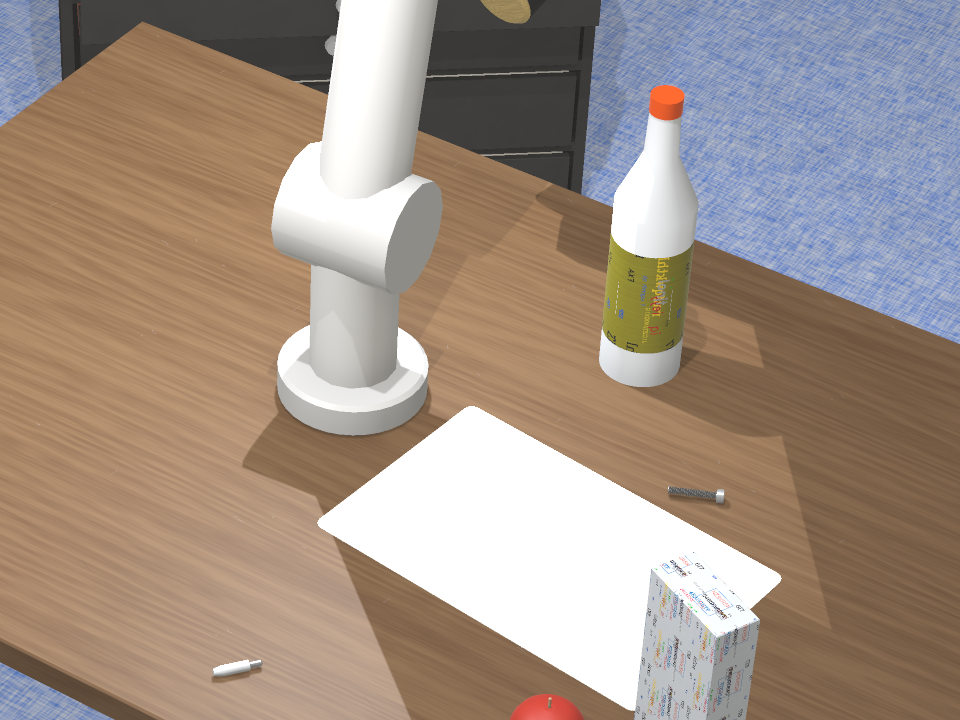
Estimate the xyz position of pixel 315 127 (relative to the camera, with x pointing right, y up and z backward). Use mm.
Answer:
(-169, 238, -3174)

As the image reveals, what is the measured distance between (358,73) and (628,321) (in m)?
0.377

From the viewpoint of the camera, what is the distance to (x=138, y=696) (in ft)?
8.303

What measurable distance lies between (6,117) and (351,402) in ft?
6.951

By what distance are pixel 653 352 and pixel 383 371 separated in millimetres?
252

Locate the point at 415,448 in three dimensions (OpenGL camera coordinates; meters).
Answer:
(-0.058, -0.080, -2.789)

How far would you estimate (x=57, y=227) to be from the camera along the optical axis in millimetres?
3020

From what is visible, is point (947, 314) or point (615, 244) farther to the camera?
point (947, 314)

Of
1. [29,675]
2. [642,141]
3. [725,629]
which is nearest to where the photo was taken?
[725,629]

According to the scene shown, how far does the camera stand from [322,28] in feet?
13.699

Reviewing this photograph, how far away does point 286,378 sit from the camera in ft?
9.199

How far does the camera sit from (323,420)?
2788mm

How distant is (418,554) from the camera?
105.49 inches

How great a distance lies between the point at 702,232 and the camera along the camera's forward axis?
4.624 metres

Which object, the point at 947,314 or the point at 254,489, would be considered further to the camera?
the point at 947,314

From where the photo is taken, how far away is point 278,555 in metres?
2.670

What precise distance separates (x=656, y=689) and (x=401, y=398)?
1.466 feet
